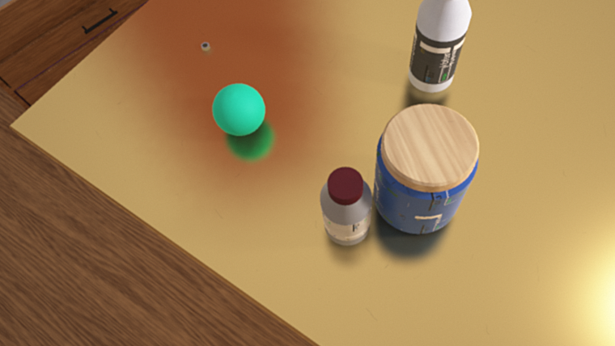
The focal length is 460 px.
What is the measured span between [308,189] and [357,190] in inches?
4.59

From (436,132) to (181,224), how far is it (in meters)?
0.273

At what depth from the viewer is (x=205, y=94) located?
554 millimetres

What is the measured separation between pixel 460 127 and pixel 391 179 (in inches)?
2.82

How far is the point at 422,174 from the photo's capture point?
359mm

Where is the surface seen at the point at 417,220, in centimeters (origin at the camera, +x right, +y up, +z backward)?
(10.0, -4.3, -41.3)

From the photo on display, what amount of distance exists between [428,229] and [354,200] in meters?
0.103

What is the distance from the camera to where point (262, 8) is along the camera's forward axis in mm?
611

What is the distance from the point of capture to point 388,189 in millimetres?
393

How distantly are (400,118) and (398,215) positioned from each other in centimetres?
9.2

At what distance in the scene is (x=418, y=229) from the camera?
434mm

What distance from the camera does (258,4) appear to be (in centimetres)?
61.5

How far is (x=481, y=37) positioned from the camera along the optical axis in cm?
55.5

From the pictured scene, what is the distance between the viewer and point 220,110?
480mm

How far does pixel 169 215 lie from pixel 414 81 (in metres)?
0.310

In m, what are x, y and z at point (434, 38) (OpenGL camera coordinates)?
(0.127, 0.134, -0.450)

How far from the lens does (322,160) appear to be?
0.498 meters

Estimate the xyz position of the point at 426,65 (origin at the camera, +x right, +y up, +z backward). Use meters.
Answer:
(0.128, 0.116, -0.489)
